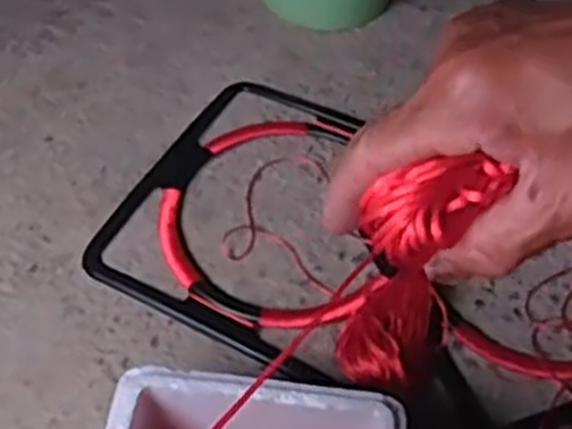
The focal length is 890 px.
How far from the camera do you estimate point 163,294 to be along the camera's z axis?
925 millimetres

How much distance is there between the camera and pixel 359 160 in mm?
297

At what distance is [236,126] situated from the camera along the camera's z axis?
107.7cm

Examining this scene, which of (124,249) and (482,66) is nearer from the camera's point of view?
(482,66)

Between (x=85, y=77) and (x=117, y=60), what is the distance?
0.176ft

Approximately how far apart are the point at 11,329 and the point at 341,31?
0.573 metres

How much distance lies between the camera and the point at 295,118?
1.078m

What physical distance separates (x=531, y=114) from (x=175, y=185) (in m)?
0.786

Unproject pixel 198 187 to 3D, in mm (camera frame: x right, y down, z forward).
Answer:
(-101, -32, 1021)

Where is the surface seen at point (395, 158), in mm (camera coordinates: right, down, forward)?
(35, -18, 286)

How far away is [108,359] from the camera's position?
2.883 feet

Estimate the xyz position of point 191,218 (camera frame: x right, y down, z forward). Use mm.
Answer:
(-105, 3, 990)

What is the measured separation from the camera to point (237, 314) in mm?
915

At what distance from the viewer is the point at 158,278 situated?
0.936m

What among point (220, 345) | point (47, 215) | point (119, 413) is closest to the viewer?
point (119, 413)

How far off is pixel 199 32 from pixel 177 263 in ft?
1.301

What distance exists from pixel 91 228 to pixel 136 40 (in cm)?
32.4

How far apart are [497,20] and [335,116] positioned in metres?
0.803

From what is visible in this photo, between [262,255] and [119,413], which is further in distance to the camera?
[262,255]

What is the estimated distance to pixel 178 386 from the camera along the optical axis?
702mm

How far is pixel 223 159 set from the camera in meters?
1.044

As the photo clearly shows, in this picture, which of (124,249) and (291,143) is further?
(291,143)

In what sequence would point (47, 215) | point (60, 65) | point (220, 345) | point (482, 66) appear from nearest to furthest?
point (482, 66) < point (220, 345) < point (47, 215) < point (60, 65)
